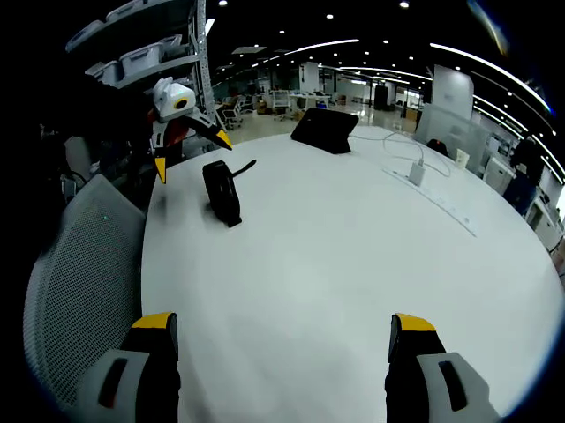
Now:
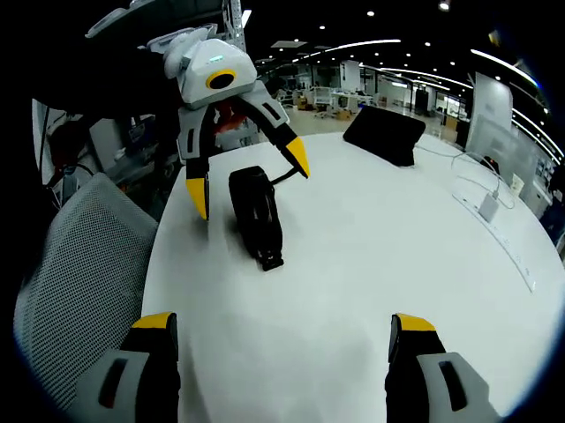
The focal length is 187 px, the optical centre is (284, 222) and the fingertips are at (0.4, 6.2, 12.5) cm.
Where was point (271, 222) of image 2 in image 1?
[233, 195]
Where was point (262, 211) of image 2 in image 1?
[225, 186]
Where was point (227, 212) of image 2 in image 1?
[202, 199]
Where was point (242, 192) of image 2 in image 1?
[213, 177]
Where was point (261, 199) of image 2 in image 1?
[224, 179]
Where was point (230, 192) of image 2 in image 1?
[204, 178]
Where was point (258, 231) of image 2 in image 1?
[224, 203]
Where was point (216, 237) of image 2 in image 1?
[196, 217]
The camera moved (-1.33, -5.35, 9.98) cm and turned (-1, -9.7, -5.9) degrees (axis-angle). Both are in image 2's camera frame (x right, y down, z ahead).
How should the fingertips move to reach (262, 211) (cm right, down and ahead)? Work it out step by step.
Match in image 1: (225, 186)
Lens distortion: too large to triangulate
Estimated depth ≈ 19.0 cm
Right of the camera = (x - centre x) · depth / focal length = (262 - 284) · 19.0 / 187 = -2.2 cm
Down from the camera = (y - centre y) · depth / focal length = (211 - 222) · 19.0 / 187 = -1.1 cm
From the fingertips = (right, down, depth) - fingertips = (-2.2, -1.1, 19.0) - (0.4, 6.2, 12.5) = (-2.6, -7.3, 6.5) cm
If I closed now, would that point be between the fingertips? no
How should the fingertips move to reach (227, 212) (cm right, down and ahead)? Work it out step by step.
Match in image 1: (202, 199)
Lens distortion: too large to triangulate
Estimated depth ≈ 28.4 cm
Right of the camera ≈ -8.9 cm
Down from the camera ≈ -1.6 cm
From the fingertips = (right, down, depth) - fingertips = (-8.9, -1.6, 28.4) - (0.4, 6.2, 12.5) = (-9.3, -7.8, 15.9) cm
If I closed now, would that point be between the fingertips? no
